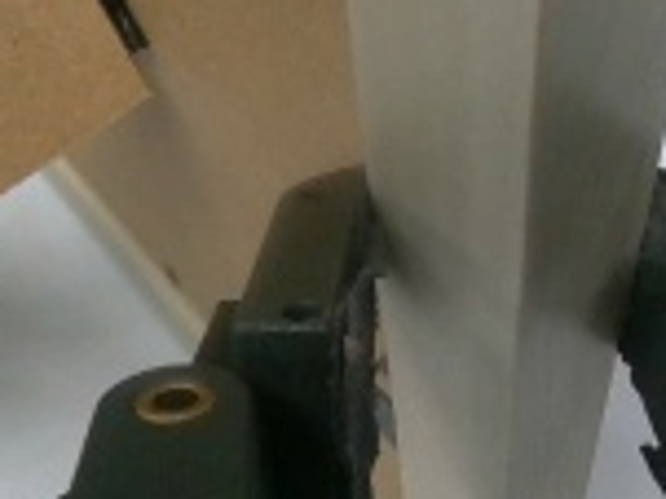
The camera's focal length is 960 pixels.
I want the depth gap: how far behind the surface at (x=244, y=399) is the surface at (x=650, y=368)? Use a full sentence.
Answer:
The surface at (x=650, y=368) sits deeper in the scene than the surface at (x=244, y=399), by 0.02 meters.
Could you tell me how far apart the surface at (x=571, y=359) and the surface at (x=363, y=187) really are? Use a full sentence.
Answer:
The direct distance between the surface at (x=571, y=359) and the surface at (x=363, y=187) works out to 0.03 meters.
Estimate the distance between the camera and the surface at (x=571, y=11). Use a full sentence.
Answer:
The distance from the camera to the surface at (x=571, y=11) is 0.06 meters.
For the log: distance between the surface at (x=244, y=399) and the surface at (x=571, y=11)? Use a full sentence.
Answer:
Measured in 3D, the distance from the surface at (x=244, y=399) to the surface at (x=571, y=11) is 0.04 meters.
